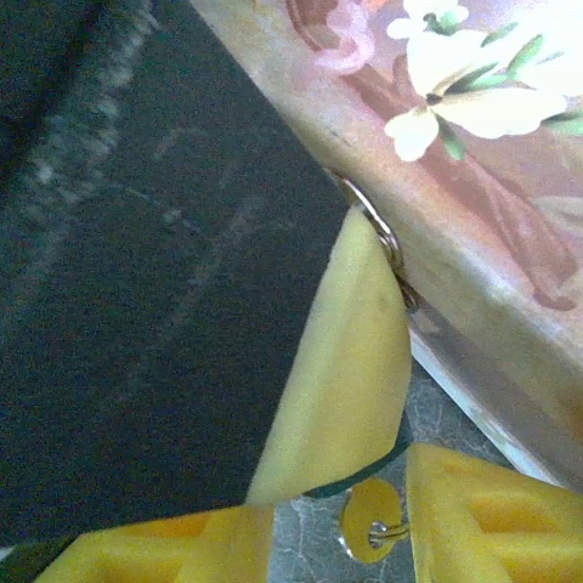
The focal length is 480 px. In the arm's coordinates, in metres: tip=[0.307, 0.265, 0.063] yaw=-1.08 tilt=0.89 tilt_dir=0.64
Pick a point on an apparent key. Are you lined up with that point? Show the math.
Apparent key: pixel (368, 522)
Where the gripper would land, going straight down: (343, 466)
Error right in the picture ≈ 0.000 m
Error up in the picture ≈ -0.011 m
Picture right, in the arm's axes = (cos(yaw), sin(yaw)) = (cos(-1.08), sin(-1.08)) = (0.471, -0.882)
Picture up, in the arm's axes = (-sin(yaw), cos(yaw)) = (0.882, 0.471)
Move = error right × picture right + error up × picture up = 0.000 × (0.471, -0.882) + (-0.011) × (0.882, 0.471) = (-0.010, -0.005) m
Goal = tip + move = (0.307, 0.265) + (-0.010, -0.005) = (0.297, 0.260) m
Distance to move = √((-0.010)² + (-0.005)²) = 0.011 m
Lined up (within 0.02 m)? 0.011 < 0.02, so yes
